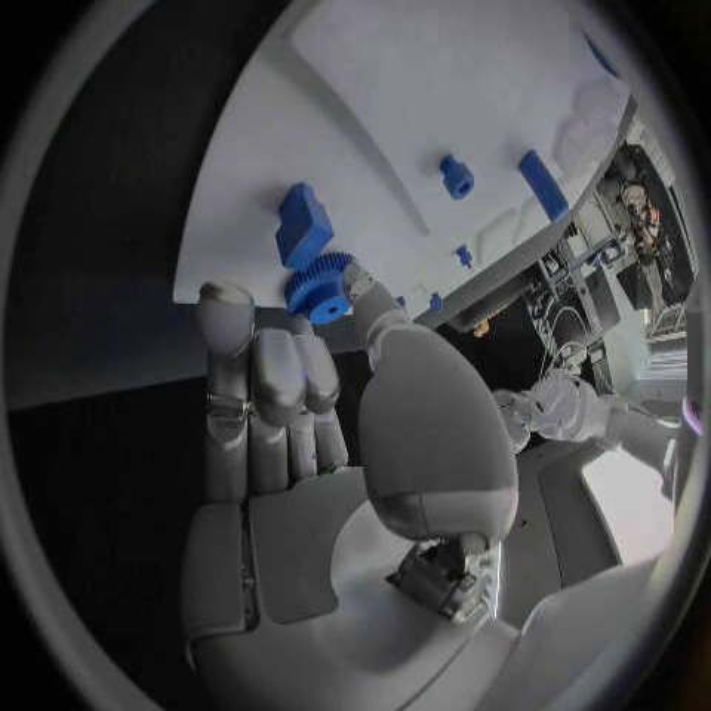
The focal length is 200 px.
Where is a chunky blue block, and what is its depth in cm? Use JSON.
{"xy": [304, 230], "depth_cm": 6.7}
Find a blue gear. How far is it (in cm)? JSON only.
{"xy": [317, 292], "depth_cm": 13.1}
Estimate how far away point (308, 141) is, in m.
0.06
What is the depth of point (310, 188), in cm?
7.6
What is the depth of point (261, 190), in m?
0.07
